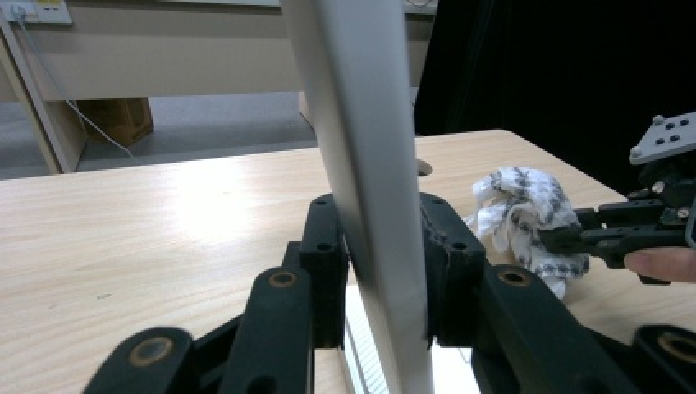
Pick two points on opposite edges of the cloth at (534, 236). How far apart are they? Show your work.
Actual size: about 11.5 cm
Edges: (493, 173), (567, 287)
Size in the image = sqrt((567 - 493)^2 + (287 - 173)^2) = 136 px
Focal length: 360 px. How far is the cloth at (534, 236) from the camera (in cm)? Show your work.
Distance = focal length * actual size / size in the image = 360 * 11.5 / 136 = 30.4 cm
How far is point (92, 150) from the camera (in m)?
1.69
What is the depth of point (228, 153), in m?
1.80
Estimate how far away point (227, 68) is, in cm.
149.1
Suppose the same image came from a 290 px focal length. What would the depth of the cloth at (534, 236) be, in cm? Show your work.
Distance = focal length * actual size / size in the image = 290 * 11.5 / 136 = 24.5 cm
